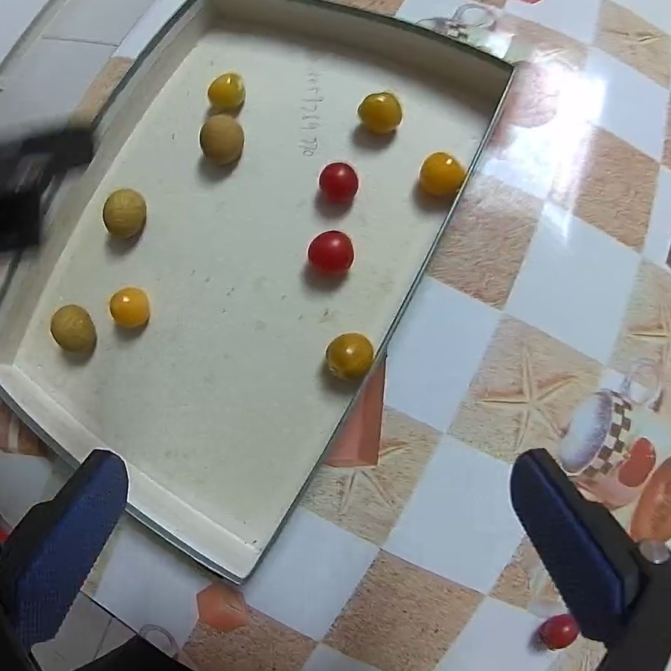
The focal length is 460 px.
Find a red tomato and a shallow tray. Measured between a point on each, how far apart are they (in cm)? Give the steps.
Red tomato: at (330, 254), depth: about 20.9 cm
Shallow tray: at (219, 405), depth: about 22.6 cm
Difference in the image plane: about 9.2 cm
Depth difference = 22.6 - 20.9 = 1.7 cm
Total distance = sqrt(difference in the image plane^2 + depth difference^2) = sqrt(9.2^2 + 1.7^2) = 9.4 cm
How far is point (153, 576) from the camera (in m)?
0.219
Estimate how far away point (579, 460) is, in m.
0.194
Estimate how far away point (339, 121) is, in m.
0.235
